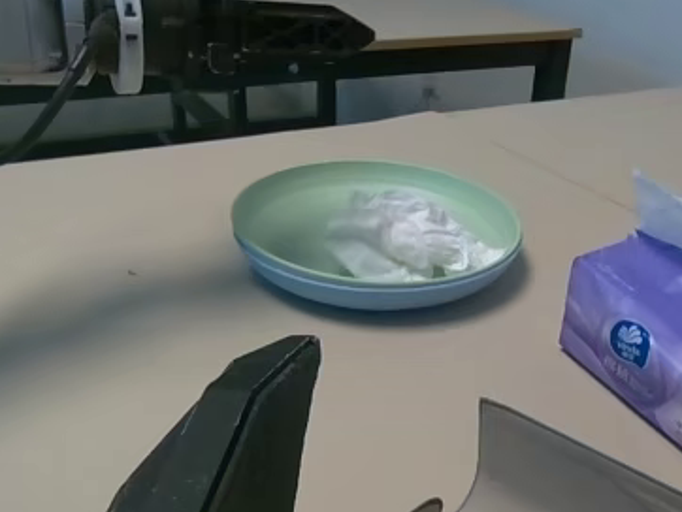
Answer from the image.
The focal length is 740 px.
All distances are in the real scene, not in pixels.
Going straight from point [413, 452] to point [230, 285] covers 185 mm.
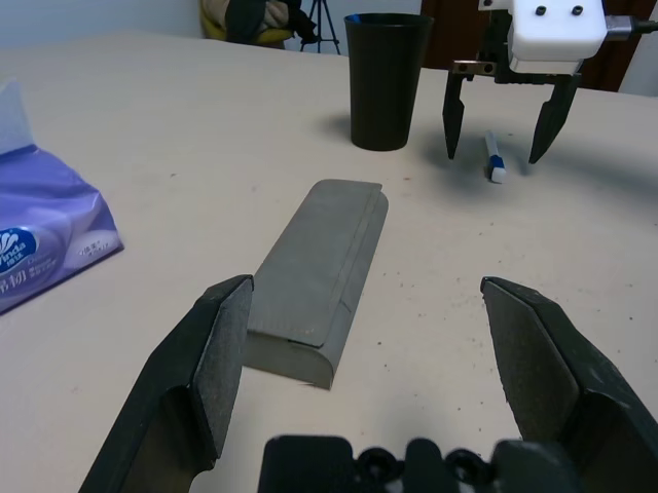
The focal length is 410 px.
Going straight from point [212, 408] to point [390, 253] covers 200 mm.
